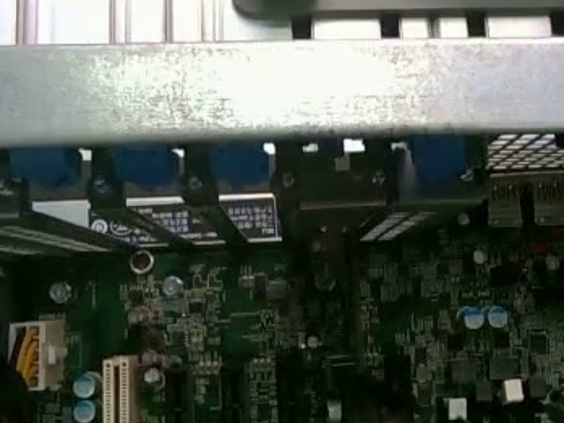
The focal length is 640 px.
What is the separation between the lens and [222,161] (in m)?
0.133

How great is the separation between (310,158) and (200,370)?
130 mm

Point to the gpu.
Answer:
[378,409]

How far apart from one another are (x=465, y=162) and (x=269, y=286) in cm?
12.6

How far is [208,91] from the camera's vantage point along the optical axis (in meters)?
0.103

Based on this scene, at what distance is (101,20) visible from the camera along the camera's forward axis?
0.935 ft

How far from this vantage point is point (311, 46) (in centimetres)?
10.5

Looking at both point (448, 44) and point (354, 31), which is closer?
point (448, 44)

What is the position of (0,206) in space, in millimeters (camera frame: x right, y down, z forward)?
(-60, -1, 144)

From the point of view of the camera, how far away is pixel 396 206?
14.4 cm

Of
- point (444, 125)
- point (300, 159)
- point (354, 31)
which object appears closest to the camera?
point (444, 125)

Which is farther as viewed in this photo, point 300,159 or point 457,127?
point 300,159

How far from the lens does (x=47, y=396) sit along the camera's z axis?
244mm

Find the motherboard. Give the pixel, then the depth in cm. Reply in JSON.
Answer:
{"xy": [558, 329], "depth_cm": 24.3}

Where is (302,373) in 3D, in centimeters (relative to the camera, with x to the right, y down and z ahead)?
(0.8, 6.1, 24.3)

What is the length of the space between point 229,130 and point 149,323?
160 millimetres

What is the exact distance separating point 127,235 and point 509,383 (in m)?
0.142

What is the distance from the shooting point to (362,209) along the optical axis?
144 mm

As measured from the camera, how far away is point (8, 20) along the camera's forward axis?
0.286 metres
